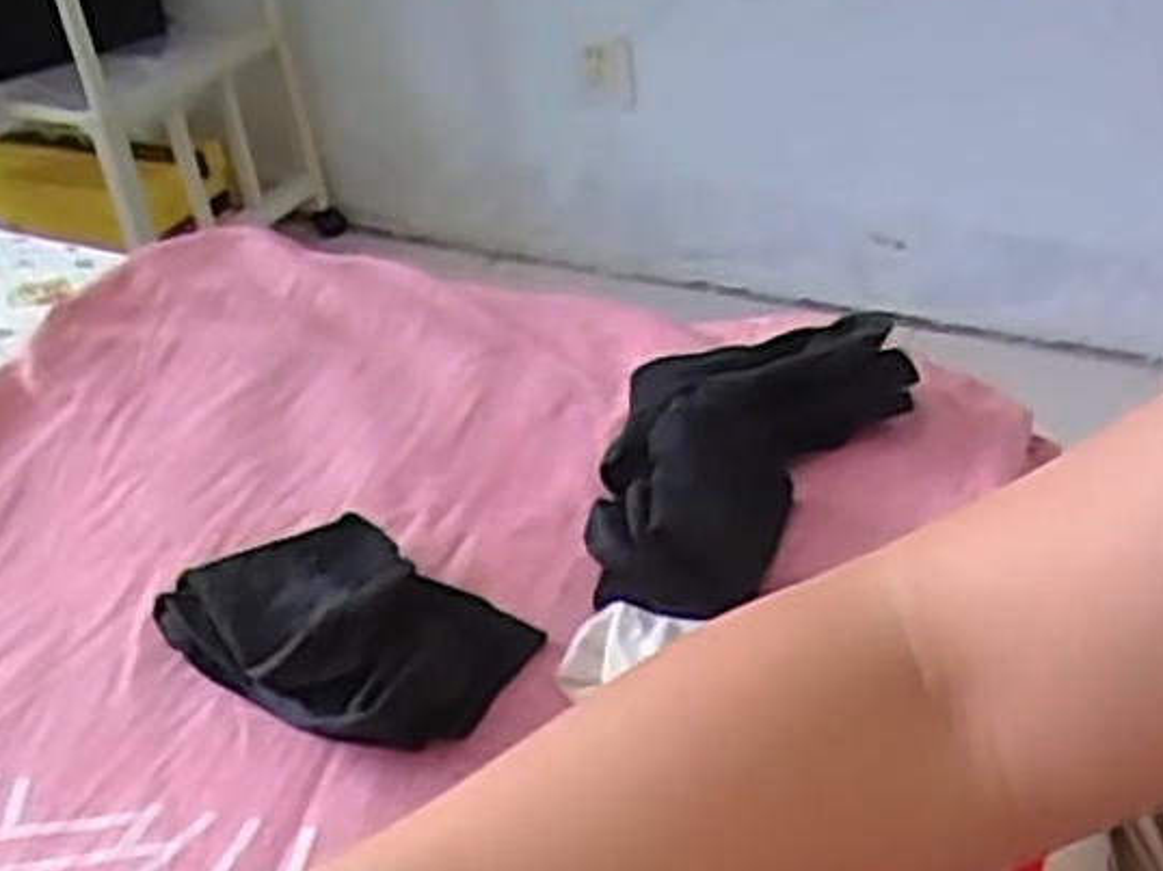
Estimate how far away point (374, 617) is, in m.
0.580
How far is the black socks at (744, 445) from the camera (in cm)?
68.0
